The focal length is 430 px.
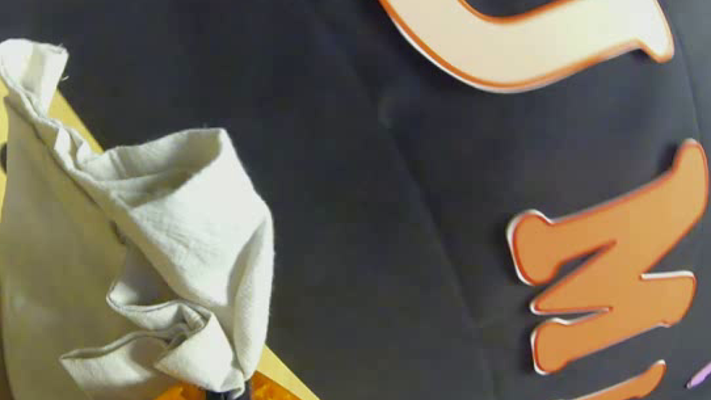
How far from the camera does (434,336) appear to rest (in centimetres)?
53.3

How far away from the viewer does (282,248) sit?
0.471 meters

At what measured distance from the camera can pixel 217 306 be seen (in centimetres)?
10.9

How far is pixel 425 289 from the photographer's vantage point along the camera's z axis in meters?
0.492

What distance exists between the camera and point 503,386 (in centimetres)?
59.3

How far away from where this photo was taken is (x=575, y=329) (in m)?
0.514

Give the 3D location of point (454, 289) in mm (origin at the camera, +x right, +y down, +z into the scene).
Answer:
(125, 119, 492)

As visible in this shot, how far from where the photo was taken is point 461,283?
487 mm

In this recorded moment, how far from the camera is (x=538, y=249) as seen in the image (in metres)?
0.456

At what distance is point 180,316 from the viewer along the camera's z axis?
4.27 inches
